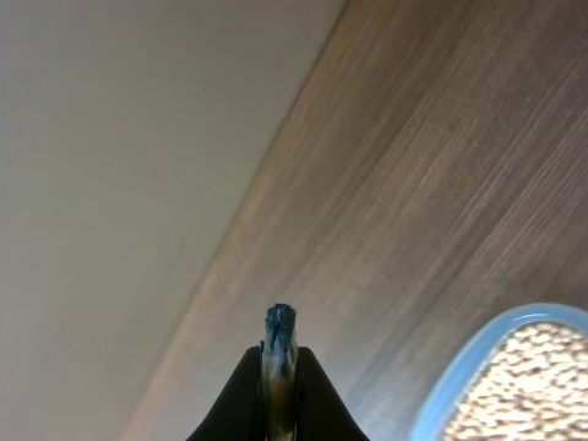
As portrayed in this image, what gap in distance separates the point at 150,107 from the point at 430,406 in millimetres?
318

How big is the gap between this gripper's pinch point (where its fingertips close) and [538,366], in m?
0.249

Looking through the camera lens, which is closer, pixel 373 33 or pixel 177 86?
pixel 177 86

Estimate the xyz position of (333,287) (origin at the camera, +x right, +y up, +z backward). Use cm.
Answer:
(3.9, -6.7, -39.8)

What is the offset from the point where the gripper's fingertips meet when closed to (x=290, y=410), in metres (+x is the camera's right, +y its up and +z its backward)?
(0.003, -0.001, 0.020)

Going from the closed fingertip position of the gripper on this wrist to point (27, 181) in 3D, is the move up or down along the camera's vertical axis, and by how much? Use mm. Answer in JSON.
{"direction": "up", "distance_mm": 64}

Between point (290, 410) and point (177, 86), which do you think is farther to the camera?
point (177, 86)

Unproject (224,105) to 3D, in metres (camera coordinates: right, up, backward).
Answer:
(-0.070, 0.115, -0.397)

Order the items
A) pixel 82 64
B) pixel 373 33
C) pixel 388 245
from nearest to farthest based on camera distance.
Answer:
pixel 82 64, pixel 388 245, pixel 373 33

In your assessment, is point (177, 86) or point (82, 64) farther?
point (177, 86)

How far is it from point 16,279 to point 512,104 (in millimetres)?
443

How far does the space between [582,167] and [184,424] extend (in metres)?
0.486

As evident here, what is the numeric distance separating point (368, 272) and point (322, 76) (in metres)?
0.224

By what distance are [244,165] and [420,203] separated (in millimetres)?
202

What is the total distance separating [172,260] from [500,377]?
0.335 meters

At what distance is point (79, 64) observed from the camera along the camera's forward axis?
0.284 metres

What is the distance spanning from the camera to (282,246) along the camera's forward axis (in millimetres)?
440

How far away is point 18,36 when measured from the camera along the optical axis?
25.0 cm

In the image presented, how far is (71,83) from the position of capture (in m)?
0.286

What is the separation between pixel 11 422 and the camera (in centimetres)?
39.4

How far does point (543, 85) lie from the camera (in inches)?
12.78

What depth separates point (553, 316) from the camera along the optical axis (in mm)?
237

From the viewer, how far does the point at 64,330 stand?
38.8cm

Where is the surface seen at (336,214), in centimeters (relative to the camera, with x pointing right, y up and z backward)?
(4.3, 0.6, -40.9)

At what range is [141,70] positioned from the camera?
0.319 meters

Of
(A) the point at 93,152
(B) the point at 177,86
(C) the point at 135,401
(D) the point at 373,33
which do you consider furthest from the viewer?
(C) the point at 135,401

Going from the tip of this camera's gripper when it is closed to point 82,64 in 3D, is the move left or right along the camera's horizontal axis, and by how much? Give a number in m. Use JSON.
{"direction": "left", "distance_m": 0.152}
